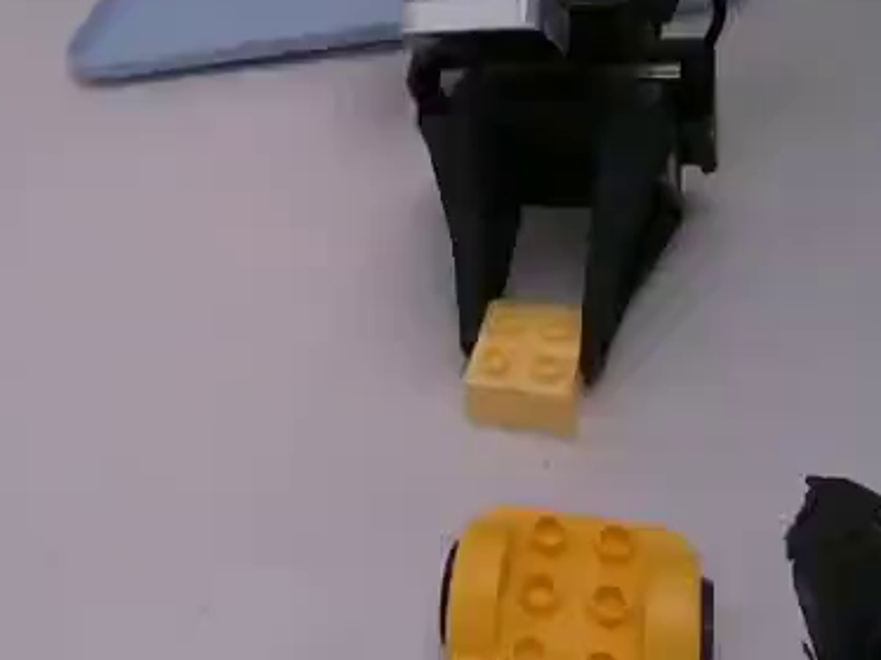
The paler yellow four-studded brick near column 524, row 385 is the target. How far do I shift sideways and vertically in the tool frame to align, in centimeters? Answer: right 5.2 cm, down 9.8 cm
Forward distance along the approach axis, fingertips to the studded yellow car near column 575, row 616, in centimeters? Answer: 7.8 cm
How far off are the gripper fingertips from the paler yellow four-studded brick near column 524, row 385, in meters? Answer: 0.189 m
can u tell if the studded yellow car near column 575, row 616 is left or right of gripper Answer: right
